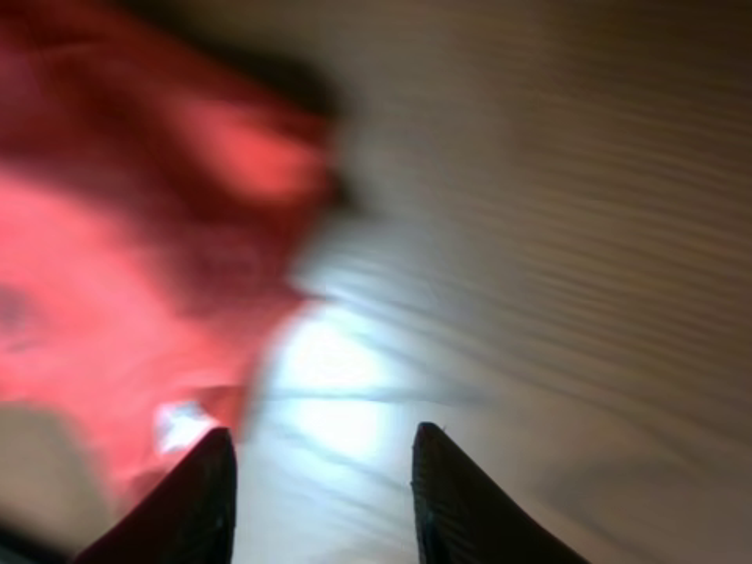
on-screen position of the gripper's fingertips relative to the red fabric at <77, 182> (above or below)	below
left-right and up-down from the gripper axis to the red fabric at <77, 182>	left 92 mm / up 25 mm
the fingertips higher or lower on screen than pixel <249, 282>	lower
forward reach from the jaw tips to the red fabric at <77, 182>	116 mm
